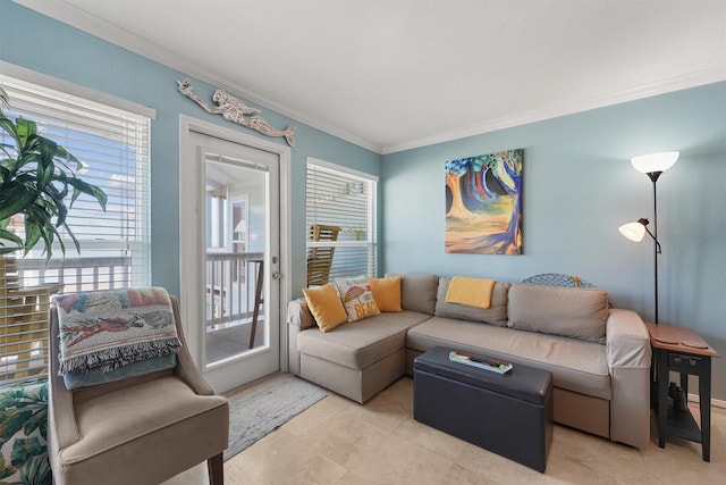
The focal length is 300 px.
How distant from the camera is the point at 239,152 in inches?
98.3

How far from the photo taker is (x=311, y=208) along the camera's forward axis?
315 centimetres

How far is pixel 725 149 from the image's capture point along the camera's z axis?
2.15 m

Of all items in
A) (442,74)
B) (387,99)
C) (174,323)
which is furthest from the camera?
(387,99)

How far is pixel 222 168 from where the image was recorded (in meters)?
2.42

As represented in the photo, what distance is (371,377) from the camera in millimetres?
2326

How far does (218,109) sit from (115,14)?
721mm

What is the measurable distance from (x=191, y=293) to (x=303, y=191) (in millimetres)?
1367

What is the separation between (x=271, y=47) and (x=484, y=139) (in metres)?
2.27

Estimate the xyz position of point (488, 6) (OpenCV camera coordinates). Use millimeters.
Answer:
(662, -1246, 1575)

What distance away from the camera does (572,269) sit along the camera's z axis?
2.74m

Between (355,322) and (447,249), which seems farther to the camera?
(447,249)

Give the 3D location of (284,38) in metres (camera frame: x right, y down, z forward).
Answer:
(-0.49, -1.26, 1.84)

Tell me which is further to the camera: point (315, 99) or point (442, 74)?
point (315, 99)

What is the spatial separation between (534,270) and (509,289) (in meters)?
0.39

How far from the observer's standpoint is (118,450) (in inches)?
44.0

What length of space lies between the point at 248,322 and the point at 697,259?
3.62m

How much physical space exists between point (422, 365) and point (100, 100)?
8.40 ft

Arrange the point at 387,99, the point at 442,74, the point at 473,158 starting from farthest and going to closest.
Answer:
1. the point at 473,158
2. the point at 387,99
3. the point at 442,74

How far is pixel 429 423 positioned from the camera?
1989 mm

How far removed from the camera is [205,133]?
2258 mm

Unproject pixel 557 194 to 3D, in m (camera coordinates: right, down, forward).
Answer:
(1.83, -0.45, 2.80)

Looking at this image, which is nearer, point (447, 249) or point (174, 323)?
point (174, 323)
